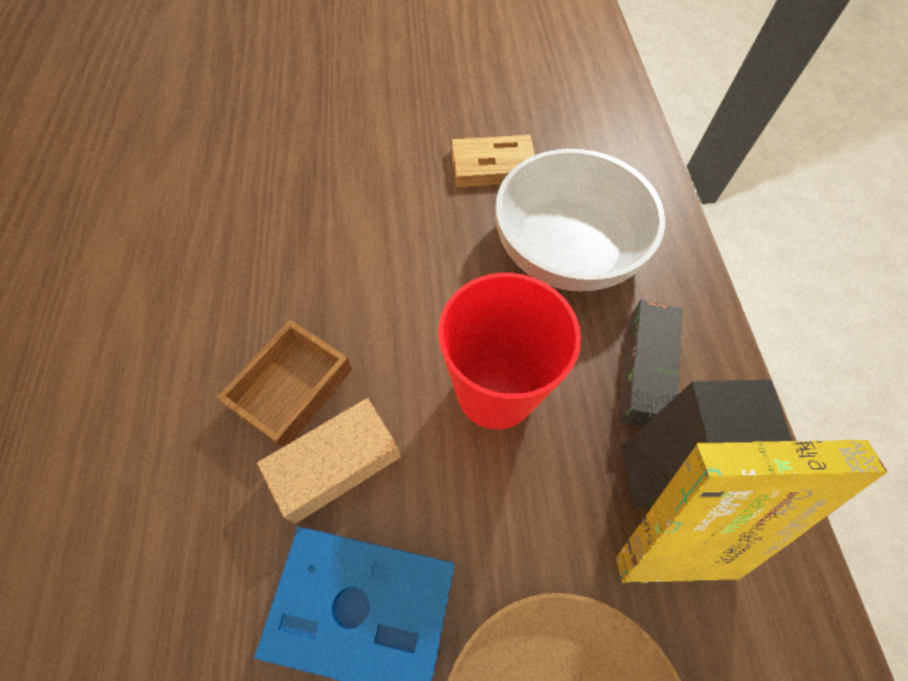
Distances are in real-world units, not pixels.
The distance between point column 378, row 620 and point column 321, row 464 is 10.9 cm.
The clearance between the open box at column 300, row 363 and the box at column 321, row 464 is 1.0 cm.
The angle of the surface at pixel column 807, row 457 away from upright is 76 degrees.
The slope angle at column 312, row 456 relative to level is 0 degrees.
